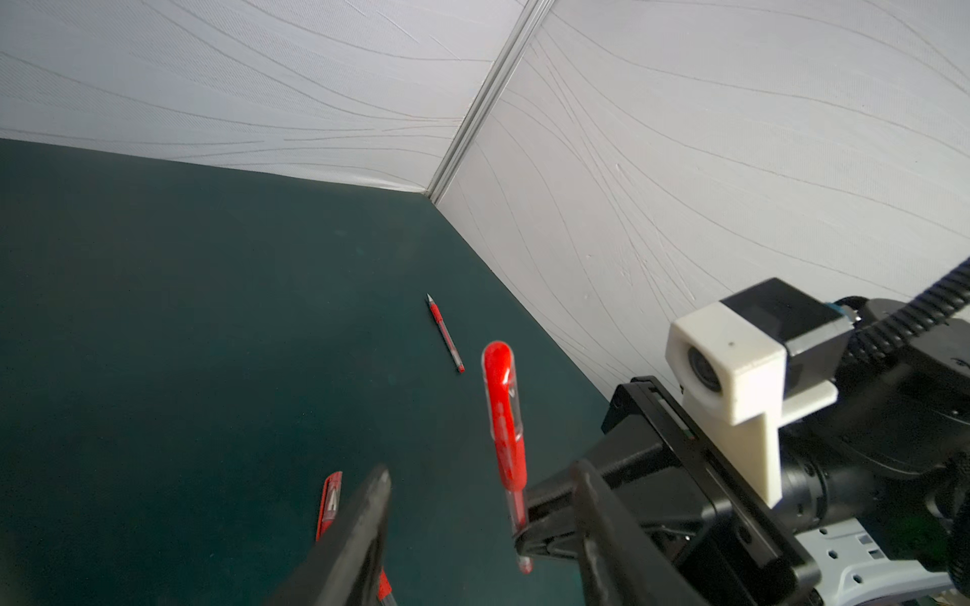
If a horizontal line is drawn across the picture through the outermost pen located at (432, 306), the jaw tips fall below it.
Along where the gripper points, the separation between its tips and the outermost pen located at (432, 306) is 0.392 m.
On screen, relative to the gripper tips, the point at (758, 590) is lower.
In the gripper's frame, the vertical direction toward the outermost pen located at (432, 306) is down.
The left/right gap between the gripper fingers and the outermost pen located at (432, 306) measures 0.072 m to the left.
